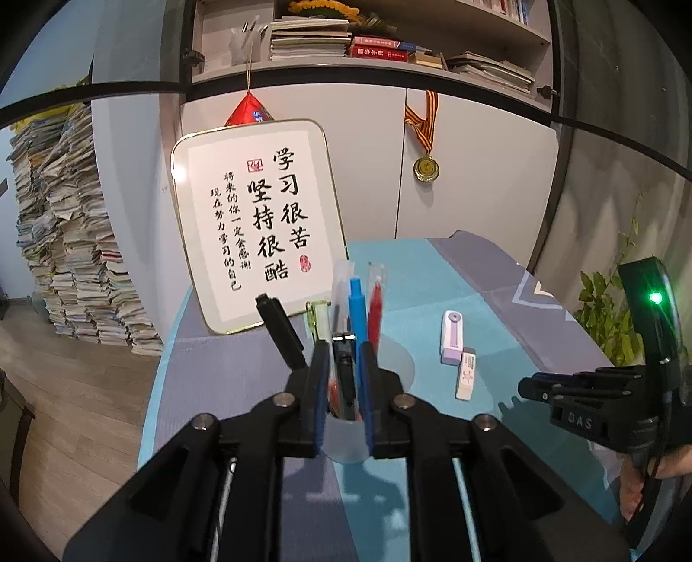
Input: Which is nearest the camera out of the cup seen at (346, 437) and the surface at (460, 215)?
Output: The cup seen at (346, 437)
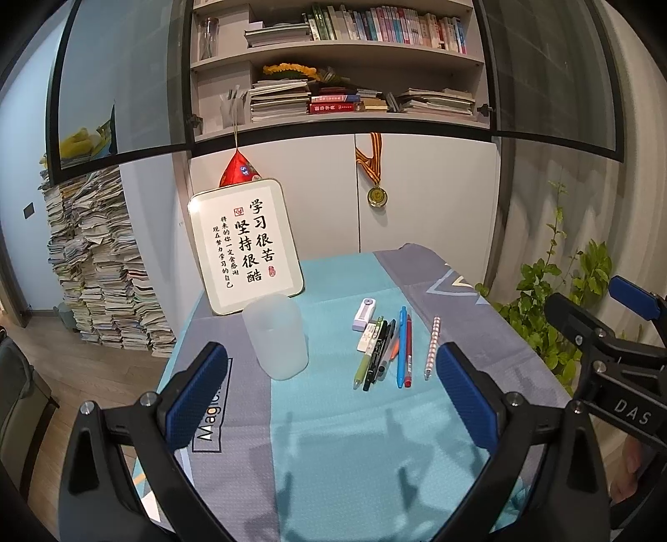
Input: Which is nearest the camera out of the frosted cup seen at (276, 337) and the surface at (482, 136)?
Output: The frosted cup seen at (276, 337)
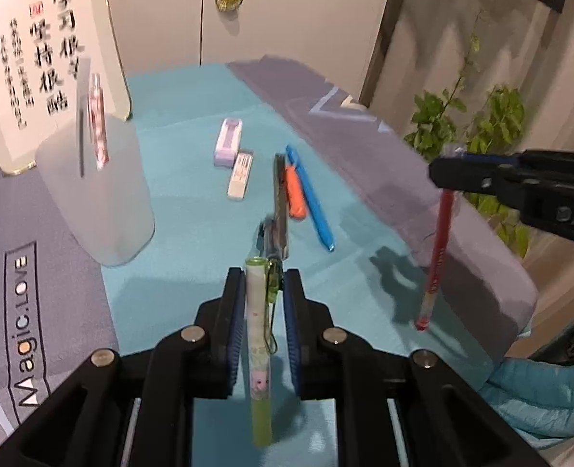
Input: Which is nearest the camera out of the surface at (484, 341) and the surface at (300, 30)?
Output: The surface at (484, 341)
